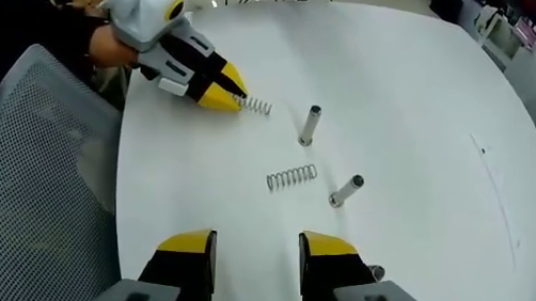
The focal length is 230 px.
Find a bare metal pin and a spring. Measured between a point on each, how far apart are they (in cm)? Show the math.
Bare metal pin: pixel (355, 184), depth ~ 17.6 cm
Spring: pixel (306, 173), depth ~ 24.4 cm
Offset across the image ~ 2.7 cm
Depth offset = 24.4 - 17.6 = 6.8 cm
Total distance = sqrt(offset across the image**2 + depth offset**2) = sqrt(2.7**2 + 6.8**2) = 7.3 cm
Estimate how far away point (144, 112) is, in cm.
29.1
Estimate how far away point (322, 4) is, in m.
0.483
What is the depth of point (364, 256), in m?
0.191
